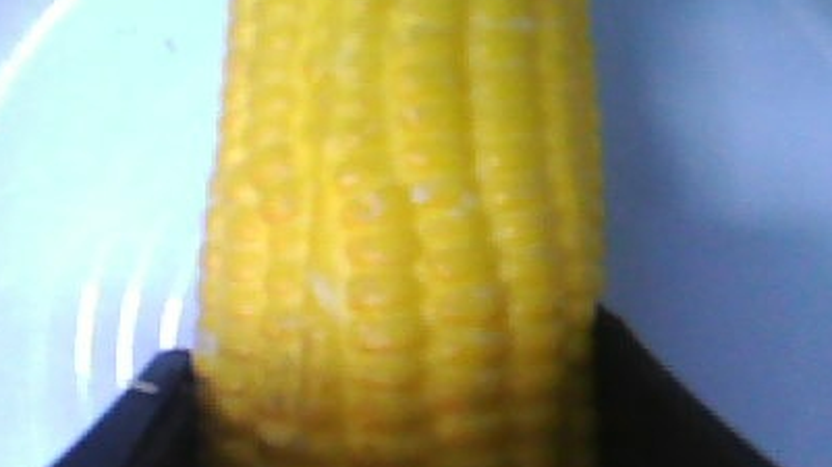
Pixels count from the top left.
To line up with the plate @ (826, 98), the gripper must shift right.
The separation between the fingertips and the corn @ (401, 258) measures three centimetres.
